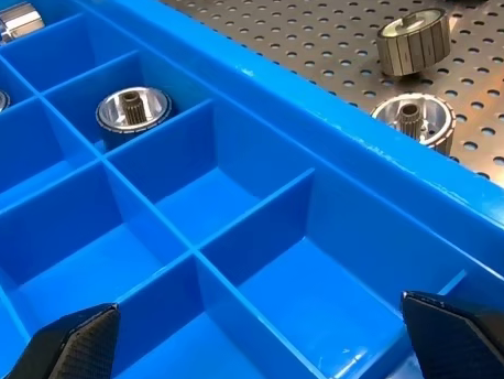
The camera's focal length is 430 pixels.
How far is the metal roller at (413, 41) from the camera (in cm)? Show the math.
Real size ≈ 3.7 cm
Edge pixels: (406, 15), (422, 69)
Size in pixels = √((422 - 406)² + (69 - 15)²) = 56 px
Distance from the camera = focal length · real size / size in pixels = 430 · 3.7 / 56 = 28.4 cm
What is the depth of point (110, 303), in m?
0.102
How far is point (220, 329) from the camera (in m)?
0.169
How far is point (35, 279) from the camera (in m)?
0.193
